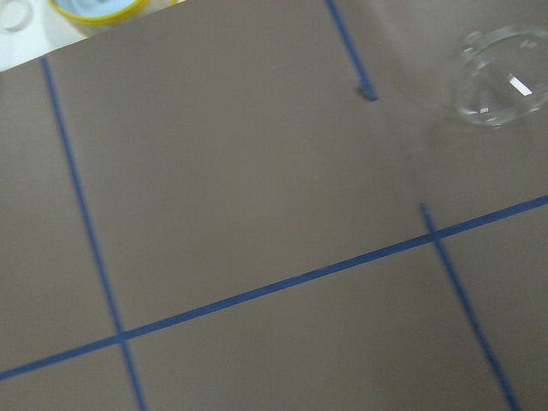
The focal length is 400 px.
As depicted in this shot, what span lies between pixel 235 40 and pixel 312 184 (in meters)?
0.216

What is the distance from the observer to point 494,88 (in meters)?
0.468

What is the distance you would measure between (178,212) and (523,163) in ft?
1.338

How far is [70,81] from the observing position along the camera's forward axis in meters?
0.539

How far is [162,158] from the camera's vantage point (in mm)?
506

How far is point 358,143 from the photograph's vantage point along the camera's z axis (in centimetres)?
47.7

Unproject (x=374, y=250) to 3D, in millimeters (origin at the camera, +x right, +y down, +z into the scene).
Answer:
(115, 49, 457)

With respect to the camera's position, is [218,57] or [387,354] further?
[218,57]

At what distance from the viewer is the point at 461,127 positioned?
46.5cm

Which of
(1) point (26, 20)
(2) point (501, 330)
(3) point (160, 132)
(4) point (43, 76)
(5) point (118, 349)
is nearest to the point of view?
(2) point (501, 330)

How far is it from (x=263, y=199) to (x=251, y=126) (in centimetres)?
9.4

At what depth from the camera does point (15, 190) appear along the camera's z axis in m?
0.525

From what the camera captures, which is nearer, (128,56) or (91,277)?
(91,277)

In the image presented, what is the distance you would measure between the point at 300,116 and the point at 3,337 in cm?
46.4

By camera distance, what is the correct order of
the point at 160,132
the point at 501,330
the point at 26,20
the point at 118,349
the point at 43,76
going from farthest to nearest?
the point at 26,20 > the point at 43,76 > the point at 160,132 > the point at 118,349 > the point at 501,330

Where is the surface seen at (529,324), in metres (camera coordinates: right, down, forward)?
(0.273, 0.124, 0.424)

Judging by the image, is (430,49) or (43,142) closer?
(430,49)

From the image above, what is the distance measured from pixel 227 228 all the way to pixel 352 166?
167 mm

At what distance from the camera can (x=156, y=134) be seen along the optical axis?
513 millimetres

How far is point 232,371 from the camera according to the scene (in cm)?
45.8

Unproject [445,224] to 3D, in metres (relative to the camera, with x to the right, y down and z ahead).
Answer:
(0.194, 0.019, 0.451)

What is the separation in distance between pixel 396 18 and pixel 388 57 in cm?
5.4

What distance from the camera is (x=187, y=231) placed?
489 millimetres
